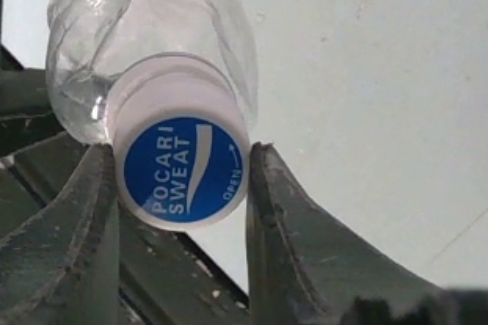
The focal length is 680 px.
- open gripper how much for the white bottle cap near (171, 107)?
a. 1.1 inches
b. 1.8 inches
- a
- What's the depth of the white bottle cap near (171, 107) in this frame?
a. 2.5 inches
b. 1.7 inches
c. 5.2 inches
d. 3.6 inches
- c
